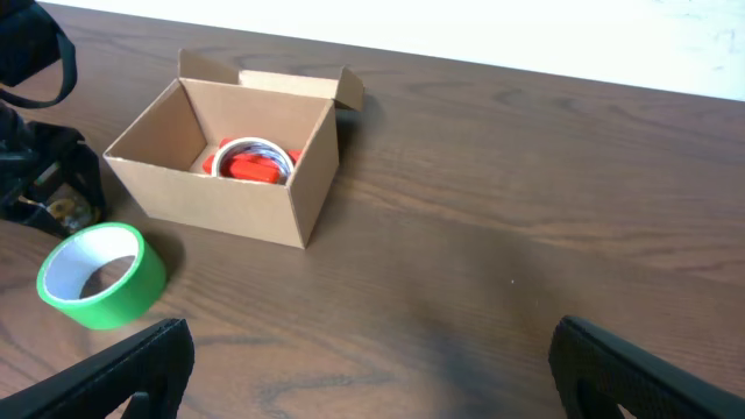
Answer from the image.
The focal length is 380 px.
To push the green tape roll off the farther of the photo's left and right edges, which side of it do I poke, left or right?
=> Left.
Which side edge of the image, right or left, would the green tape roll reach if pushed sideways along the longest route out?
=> Right.
